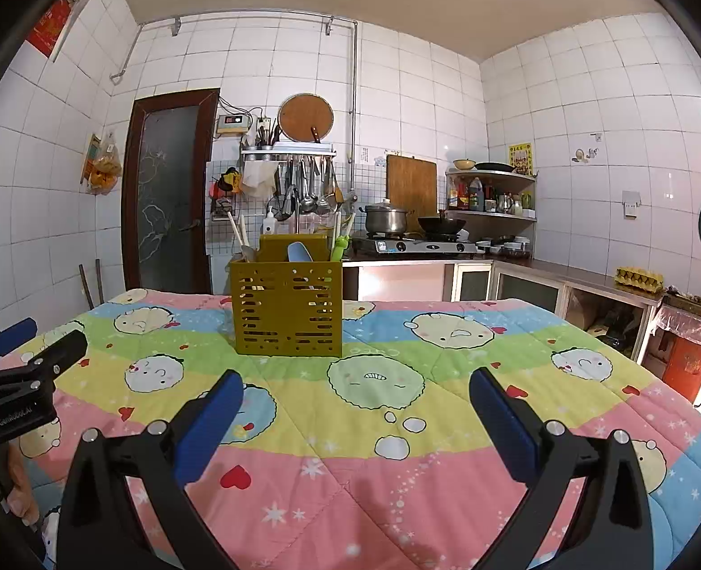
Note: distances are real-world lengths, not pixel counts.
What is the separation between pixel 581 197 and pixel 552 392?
1.90 meters

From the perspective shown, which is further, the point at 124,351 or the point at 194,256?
the point at 194,256

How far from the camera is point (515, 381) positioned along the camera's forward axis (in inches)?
10.64

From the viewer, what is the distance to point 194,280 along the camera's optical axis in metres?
1.58

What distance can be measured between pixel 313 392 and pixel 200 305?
0.39 meters

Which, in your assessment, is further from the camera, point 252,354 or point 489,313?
point 489,313

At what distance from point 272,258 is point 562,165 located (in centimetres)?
212.1

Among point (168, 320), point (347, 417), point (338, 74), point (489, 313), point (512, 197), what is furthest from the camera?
point (512, 197)

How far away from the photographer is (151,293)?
1.984 ft

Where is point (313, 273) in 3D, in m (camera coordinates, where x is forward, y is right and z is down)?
(0.351, -0.048, -0.014)

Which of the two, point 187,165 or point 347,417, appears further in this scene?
point 187,165

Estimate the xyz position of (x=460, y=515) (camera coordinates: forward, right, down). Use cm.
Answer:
(12.5, 7.2, 15.3)

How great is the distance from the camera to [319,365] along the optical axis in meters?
0.34

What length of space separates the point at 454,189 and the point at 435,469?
2.18 meters

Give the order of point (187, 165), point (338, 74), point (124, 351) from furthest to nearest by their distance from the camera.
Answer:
point (338, 74) > point (187, 165) > point (124, 351)

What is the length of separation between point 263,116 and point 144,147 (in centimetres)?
83.6

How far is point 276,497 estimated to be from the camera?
0.477ft

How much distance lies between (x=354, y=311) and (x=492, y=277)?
1384 millimetres

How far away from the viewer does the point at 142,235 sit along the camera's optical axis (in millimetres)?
1407

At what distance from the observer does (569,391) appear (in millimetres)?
228

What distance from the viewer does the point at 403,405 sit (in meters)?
0.26

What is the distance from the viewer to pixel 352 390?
286 millimetres

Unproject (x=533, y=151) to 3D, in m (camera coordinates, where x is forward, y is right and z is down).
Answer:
(1.658, 1.454, -1.070)
